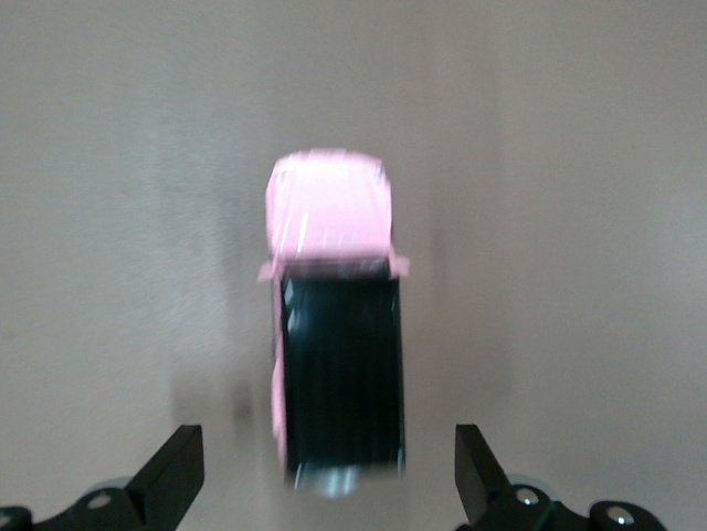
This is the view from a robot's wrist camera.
Question: I'm trying to aim at the toy located at (331, 372) — tell me the sideways and up/down shift.
Answer: 0.3 centimeters right and 3.3 centimeters up

Question: At what distance from the camera does the toy located at (331, 372) appear?
Answer: about 13.5 centimeters

